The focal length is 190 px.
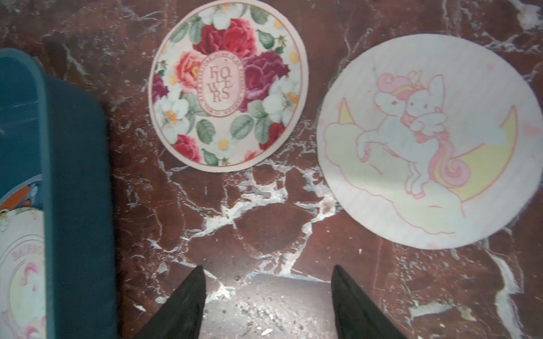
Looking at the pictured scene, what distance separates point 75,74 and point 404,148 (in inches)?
15.28

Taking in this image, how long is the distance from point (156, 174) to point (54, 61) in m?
0.21

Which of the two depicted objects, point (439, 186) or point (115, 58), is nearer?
point (439, 186)

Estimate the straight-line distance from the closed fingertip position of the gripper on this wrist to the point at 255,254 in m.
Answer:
0.10

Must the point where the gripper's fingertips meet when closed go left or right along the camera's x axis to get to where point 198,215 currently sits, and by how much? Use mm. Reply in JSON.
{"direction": "left", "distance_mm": 74}

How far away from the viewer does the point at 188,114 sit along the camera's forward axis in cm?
21.0

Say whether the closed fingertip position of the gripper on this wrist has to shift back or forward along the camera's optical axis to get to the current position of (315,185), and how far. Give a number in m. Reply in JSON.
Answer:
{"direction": "forward", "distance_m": 0.091}

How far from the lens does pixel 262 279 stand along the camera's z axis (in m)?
0.19

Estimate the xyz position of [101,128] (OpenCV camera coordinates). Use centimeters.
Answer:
(-18.2, -3.9, 21.0)

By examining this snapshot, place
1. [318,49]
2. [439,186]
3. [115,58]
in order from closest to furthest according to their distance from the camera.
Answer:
[439,186]
[318,49]
[115,58]

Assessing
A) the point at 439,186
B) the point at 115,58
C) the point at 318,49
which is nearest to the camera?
the point at 439,186

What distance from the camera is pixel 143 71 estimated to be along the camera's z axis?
22.6cm

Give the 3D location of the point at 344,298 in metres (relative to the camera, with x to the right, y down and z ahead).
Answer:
(0.033, 0.051, 0.079)

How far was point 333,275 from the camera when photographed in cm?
9.4

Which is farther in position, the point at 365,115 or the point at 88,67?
the point at 88,67

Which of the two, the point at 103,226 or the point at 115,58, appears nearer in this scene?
the point at 103,226

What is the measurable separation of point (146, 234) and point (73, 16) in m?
0.28

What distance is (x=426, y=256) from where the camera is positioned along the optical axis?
167 millimetres

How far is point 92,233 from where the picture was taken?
0.599 ft

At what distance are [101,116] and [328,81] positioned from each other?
24.9cm

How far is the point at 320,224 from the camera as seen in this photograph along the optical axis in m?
0.18

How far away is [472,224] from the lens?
6.33 inches

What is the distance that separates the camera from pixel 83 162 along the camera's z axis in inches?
7.12

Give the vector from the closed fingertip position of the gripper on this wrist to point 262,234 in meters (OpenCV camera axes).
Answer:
(-0.005, 0.013, 0.097)

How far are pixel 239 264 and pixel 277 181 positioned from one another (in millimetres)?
88

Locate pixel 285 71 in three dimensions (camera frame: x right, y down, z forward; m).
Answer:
(0.019, -0.091, 0.194)

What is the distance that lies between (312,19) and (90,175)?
0.27m
